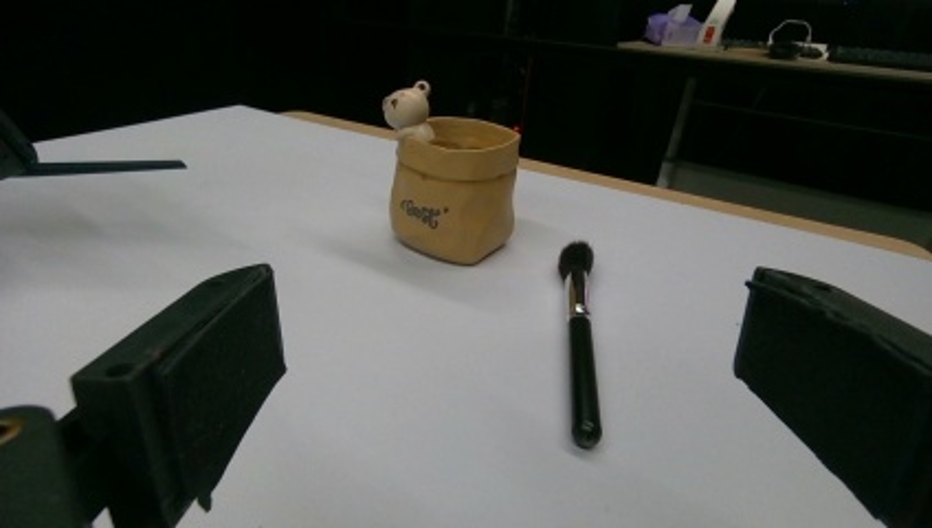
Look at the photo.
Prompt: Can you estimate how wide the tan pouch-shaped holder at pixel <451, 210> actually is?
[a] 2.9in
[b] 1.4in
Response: a

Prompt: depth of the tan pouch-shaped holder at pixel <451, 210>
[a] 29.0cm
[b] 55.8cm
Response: a

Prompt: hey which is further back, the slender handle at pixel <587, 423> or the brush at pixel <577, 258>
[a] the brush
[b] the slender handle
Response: a

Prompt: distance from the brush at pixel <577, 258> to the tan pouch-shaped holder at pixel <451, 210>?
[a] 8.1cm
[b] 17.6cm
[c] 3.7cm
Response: a

